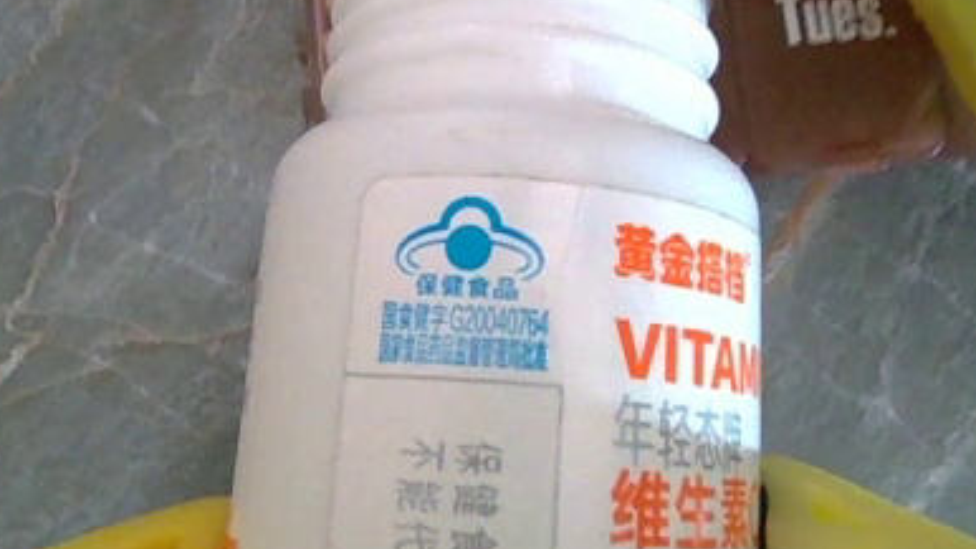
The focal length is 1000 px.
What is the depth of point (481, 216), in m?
0.07
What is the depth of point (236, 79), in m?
0.15
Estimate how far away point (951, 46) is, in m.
0.11
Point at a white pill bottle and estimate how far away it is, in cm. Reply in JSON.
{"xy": [496, 527], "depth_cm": 6.3}
